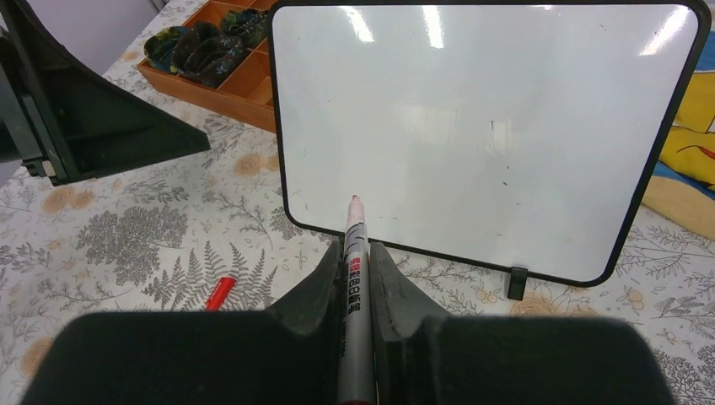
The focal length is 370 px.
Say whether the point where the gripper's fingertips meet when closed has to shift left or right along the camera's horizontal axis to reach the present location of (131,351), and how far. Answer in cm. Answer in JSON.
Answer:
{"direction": "left", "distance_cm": 1.9}

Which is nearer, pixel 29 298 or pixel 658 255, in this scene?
pixel 658 255

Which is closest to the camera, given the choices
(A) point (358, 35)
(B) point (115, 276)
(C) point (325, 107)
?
(A) point (358, 35)

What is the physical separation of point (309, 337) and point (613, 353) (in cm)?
3.4

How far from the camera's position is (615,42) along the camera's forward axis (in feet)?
0.73

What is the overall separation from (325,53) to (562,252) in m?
0.25

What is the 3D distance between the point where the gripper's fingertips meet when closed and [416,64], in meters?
0.18

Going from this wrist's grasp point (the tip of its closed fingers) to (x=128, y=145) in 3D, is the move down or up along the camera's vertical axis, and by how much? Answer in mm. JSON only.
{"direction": "up", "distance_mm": 57}

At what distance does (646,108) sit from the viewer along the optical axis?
23.1 cm

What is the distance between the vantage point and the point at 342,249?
144mm

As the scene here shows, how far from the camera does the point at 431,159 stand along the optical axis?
11.76 inches

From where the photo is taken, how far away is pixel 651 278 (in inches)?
12.53

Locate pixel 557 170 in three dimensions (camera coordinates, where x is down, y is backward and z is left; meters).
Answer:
(-0.026, -0.267, -0.145)

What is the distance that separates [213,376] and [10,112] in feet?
0.85

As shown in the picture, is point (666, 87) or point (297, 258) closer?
point (666, 87)

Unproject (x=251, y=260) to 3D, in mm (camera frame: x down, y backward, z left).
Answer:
(58, -397, 119)

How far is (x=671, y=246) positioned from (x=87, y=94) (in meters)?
0.47

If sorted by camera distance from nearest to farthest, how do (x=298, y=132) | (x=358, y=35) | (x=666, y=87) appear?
(x=666, y=87)
(x=358, y=35)
(x=298, y=132)

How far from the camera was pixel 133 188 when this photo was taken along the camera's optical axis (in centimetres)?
48.4

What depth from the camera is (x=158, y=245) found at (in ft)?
1.41

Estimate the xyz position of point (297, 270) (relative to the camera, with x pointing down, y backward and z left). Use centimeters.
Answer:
(6.7, -38.2, 6.7)

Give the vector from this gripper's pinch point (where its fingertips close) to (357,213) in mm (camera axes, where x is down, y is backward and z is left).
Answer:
(-15, -28, 1)

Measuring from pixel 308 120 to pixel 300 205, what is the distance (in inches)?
3.53

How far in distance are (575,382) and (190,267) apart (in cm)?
43.4

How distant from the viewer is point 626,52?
8.75 inches

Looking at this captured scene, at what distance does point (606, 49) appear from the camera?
225 millimetres

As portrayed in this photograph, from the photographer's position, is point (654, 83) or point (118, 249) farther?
point (118, 249)
